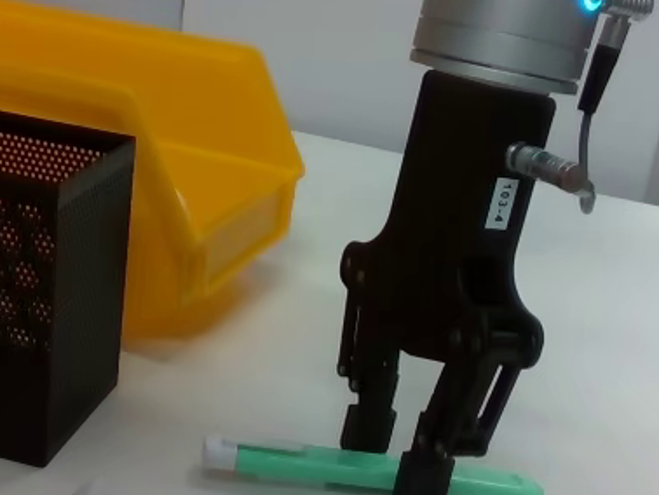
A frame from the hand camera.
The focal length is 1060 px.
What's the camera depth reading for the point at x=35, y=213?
about 35cm
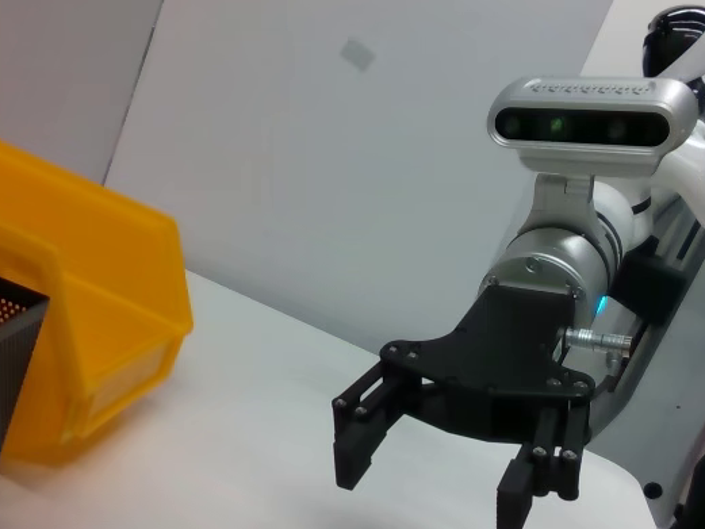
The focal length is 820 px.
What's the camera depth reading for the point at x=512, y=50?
about 79cm
